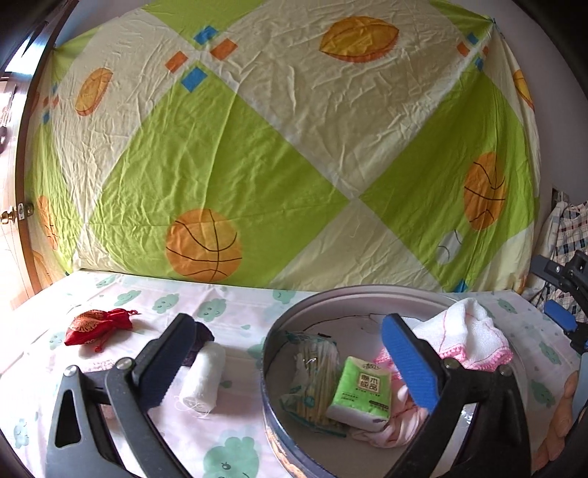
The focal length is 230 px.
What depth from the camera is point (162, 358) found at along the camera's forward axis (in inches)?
2.84

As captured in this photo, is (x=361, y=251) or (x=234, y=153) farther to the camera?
(x=361, y=251)

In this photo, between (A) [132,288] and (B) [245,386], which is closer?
(B) [245,386]

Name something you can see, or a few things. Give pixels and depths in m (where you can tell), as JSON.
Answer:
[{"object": "green tissue pack", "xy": [362, 393], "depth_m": 0.147}, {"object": "bed cover", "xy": [228, 313], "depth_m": 0.337}, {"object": "hanging sheet", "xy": [257, 147], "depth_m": 0.302}, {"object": "round tin", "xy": [270, 353]}, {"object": "white cloth", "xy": [474, 338]}, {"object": "red patterned pouch", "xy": [97, 325]}]

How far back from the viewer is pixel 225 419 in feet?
0.521

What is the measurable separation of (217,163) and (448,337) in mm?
375

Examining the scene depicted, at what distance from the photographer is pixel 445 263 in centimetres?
36.2

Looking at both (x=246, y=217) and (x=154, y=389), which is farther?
(x=246, y=217)

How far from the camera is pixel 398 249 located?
1.223ft

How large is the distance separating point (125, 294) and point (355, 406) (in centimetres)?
43.8

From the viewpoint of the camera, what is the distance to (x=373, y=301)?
0.292m

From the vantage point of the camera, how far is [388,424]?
5.03 inches

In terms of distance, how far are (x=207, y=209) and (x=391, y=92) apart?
355mm

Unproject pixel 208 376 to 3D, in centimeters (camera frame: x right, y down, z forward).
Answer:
(-7.4, 11.8, 17.9)

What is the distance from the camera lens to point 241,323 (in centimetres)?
31.1

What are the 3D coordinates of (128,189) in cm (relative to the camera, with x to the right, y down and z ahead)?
(-29.5, -11.5, 33.0)

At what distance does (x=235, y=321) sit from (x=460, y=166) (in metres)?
0.479

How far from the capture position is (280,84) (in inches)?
10.57
